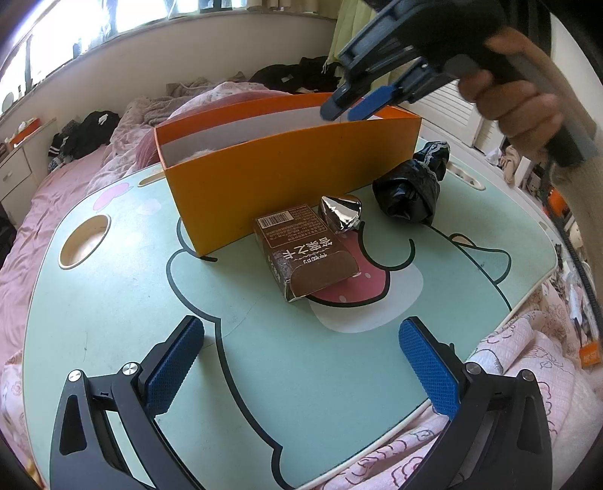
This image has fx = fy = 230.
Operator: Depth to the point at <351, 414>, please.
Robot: 86 mm.
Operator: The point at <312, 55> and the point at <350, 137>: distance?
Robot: 1481 mm.
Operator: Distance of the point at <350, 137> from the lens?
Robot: 153 mm.
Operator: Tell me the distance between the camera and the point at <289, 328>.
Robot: 117 mm.
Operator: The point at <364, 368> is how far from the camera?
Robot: 102 mm.
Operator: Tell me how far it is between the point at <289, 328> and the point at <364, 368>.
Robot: 44 mm.
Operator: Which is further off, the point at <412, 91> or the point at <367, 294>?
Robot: The point at <412, 91>.
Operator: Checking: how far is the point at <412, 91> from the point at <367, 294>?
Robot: 188 mm.
